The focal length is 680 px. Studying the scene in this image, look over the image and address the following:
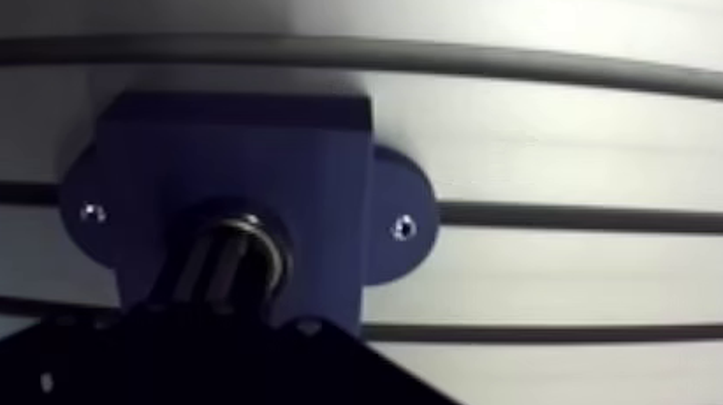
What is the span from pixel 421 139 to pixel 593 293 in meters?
0.087

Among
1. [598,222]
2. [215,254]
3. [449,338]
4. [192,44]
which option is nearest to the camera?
[215,254]

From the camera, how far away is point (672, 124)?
0.197 meters

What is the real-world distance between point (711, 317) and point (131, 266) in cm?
21.2

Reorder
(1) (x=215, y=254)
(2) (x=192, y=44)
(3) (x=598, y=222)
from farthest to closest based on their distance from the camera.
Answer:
1. (3) (x=598, y=222)
2. (2) (x=192, y=44)
3. (1) (x=215, y=254)

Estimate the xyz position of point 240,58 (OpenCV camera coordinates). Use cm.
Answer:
(-3.5, -4.2, 19.1)

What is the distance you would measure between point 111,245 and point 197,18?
70 millimetres

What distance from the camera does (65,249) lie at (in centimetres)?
21.8

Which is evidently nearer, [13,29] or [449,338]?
[13,29]

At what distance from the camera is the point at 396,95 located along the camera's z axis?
193mm

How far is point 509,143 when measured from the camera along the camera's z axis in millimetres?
201

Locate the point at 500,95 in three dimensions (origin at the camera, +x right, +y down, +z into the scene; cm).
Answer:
(4.1, -3.1, 19.4)

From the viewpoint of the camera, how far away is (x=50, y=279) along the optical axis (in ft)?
0.739

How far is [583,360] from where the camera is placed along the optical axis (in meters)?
0.245

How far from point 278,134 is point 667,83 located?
12.2cm

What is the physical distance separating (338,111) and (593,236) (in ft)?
0.322

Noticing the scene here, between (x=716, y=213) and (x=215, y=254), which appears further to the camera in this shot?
(x=716, y=213)

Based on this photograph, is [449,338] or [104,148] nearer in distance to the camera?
[104,148]

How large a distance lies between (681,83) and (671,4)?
2.9 centimetres

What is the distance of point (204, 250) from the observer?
16.3 cm

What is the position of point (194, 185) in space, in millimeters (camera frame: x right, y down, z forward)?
(-45, -4, 178)

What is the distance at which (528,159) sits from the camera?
0.203 metres

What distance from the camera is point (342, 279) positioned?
0.192 m
